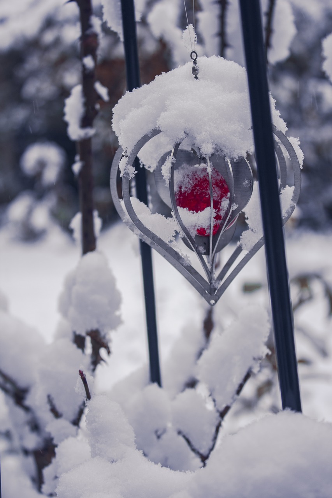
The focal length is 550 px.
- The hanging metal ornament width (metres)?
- Something like 0.143 m.
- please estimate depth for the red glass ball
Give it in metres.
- Roughly 0.425 m from the viewpoint.
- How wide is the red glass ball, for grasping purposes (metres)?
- Approximately 0.041 m.
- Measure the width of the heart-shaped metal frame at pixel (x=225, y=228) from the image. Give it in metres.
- Roughly 0.138 m.
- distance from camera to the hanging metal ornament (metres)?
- Approximately 0.426 m.
